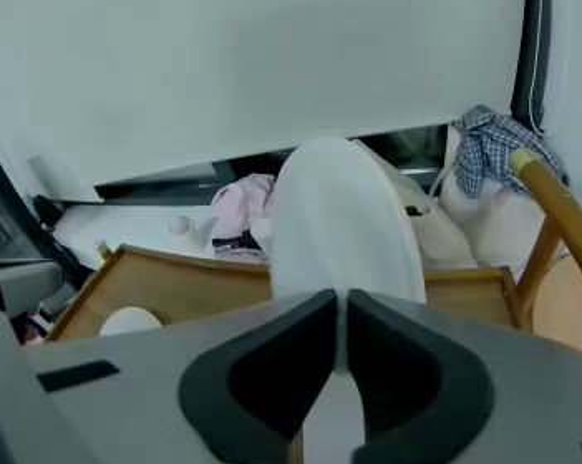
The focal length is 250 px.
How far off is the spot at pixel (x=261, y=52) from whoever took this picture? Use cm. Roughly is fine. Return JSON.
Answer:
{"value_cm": 48}
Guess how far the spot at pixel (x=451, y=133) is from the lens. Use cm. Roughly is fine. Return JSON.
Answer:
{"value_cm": 50}
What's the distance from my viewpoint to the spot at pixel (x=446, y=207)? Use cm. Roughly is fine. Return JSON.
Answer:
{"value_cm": 57}
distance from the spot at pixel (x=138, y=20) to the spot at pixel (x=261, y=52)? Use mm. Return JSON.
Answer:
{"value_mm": 358}
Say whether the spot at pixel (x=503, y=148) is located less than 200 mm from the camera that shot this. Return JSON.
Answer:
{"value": false}
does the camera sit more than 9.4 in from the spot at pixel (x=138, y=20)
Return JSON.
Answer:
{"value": true}
